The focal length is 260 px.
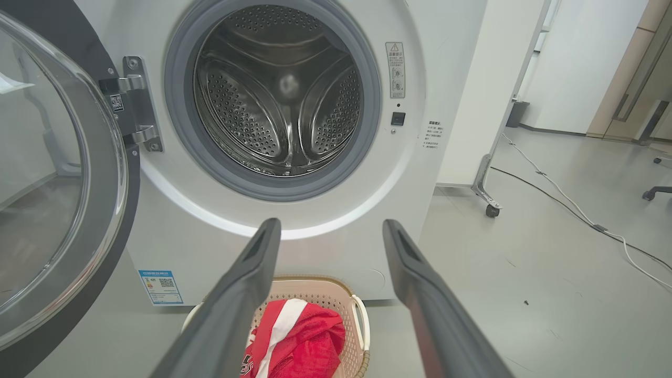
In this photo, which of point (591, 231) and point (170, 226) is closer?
point (170, 226)

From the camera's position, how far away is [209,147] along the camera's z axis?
1.436ft

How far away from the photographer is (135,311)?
528mm

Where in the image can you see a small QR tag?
(116, 103)

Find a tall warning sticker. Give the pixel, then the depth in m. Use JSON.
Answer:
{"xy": [395, 69], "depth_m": 0.395}

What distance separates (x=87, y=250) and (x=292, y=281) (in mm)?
338

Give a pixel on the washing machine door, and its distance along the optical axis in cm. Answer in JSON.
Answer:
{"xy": [69, 221], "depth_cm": 28.4}

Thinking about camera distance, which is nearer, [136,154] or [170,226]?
[136,154]

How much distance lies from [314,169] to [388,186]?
0.142 m

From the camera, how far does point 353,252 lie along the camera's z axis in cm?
56.8

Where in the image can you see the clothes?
(308, 336)

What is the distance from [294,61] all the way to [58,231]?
1.954 feet

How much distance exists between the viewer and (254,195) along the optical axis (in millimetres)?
480

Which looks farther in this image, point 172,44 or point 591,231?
point 591,231

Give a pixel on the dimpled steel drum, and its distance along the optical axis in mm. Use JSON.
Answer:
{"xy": [278, 100], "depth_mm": 720}

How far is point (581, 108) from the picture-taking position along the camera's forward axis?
2.783 metres

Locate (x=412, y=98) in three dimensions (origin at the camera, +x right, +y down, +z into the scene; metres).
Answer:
(0.122, -0.169, 0.417)

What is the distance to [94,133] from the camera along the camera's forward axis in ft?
0.830

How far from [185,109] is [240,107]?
356 mm

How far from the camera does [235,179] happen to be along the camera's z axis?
0.461m

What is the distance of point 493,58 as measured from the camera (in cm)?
95.7

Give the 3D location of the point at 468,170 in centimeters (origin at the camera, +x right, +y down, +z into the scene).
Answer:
(62.6, -14.9, 122.1)
